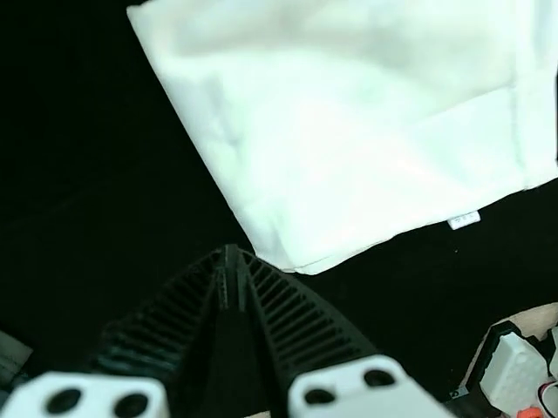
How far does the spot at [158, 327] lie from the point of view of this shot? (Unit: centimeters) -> ~9.3 centimeters
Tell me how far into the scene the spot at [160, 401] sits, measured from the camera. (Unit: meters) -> ~0.072 meters
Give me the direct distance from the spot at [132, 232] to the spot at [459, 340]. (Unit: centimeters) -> ~23.7 centimeters
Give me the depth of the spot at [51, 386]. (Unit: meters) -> ~0.074 meters
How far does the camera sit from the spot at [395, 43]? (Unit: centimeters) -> ~20.0 centimeters
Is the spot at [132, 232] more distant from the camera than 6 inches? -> Yes
